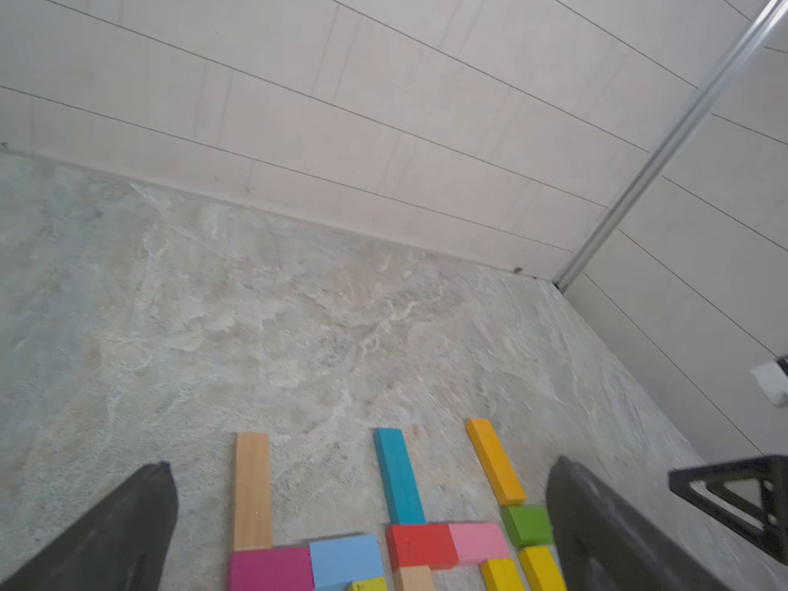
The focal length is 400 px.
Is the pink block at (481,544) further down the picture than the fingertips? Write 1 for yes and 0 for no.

1

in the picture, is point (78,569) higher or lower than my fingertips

lower

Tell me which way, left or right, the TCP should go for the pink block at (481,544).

right

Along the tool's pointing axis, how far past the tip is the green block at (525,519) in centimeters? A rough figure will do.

approx. 18 centimetres

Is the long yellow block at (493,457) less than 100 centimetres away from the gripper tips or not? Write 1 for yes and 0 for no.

1

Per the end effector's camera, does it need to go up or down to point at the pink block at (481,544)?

down

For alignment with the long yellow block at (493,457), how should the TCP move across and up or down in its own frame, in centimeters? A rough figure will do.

right: 15 centimetres; down: 31 centimetres

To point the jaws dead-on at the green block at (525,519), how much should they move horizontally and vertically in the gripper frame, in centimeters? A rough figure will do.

right: 16 centimetres; down: 33 centimetres

